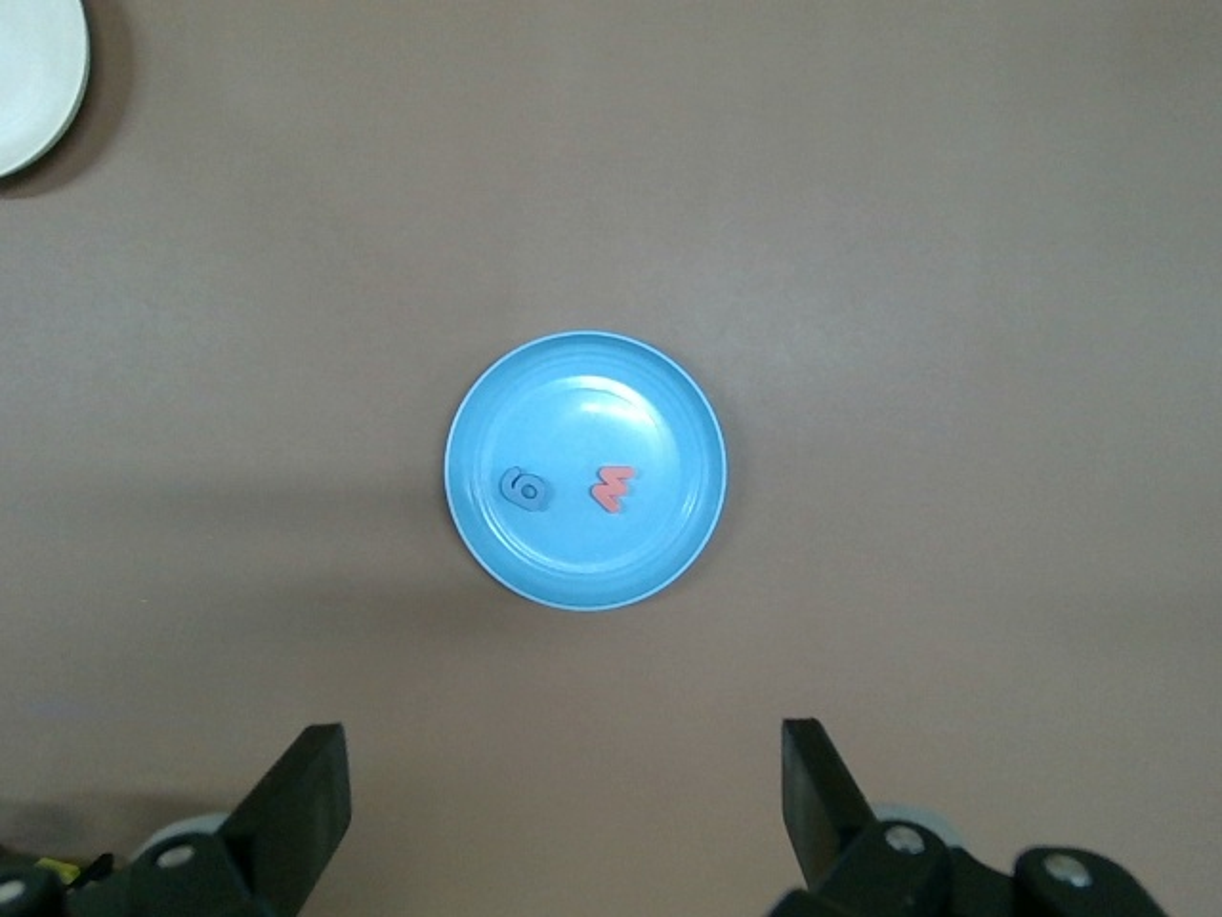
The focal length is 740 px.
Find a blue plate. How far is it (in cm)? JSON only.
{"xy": [587, 447], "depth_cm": 53.3}
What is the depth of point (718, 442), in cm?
51.8
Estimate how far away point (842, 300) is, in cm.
53.5
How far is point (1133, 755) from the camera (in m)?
0.57
